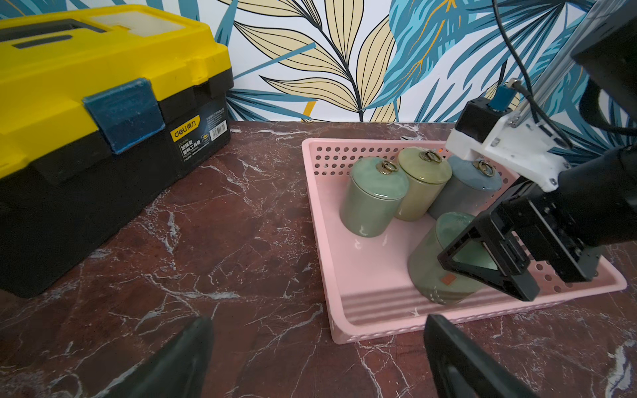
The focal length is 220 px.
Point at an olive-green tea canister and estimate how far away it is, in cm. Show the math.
Location: (379, 183)
Edges: (358, 235), (387, 160)
Span in pixels = √((387 − 358)² + (235 − 160)²) = 80 px
Real span ≈ 10.9 cm
Depth = focal length × real span / span in pixels = 220 × 10.9 / 80 = 30.0 cm
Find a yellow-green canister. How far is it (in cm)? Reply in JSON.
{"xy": [441, 285], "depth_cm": 26.1}
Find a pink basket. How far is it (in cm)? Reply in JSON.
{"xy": [377, 305], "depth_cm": 27.6}
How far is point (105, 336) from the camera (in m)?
0.223
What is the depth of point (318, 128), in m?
0.523
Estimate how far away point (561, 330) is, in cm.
28.9
